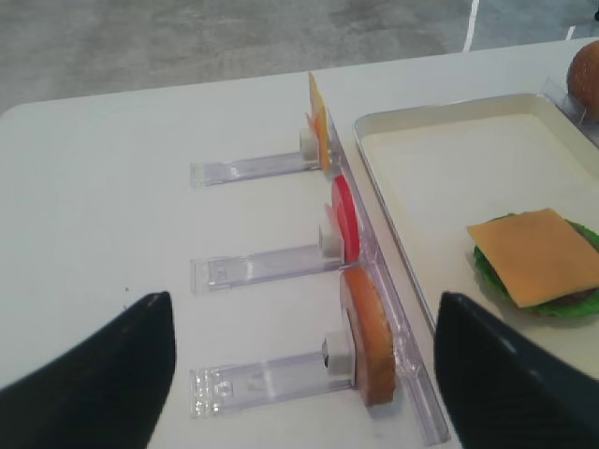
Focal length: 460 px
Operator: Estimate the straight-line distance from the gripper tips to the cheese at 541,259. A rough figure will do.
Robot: 33 centimetres
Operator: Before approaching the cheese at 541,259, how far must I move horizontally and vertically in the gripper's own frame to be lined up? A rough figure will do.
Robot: 20 centimetres to the right, 11 centimetres down
